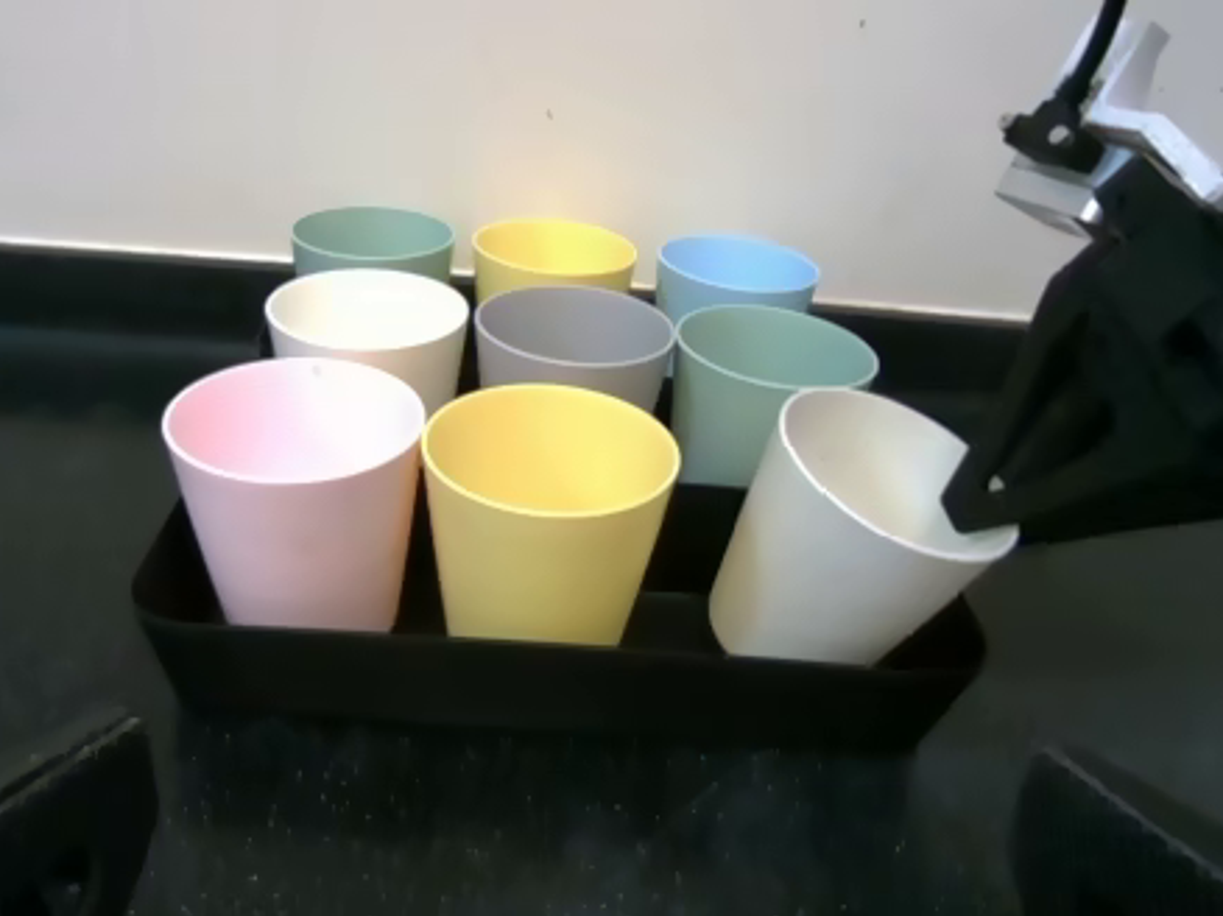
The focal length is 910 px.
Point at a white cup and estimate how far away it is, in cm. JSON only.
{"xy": [850, 532], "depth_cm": 24.5}
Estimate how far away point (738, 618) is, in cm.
29.0
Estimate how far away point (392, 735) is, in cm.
28.2
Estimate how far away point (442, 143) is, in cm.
44.7
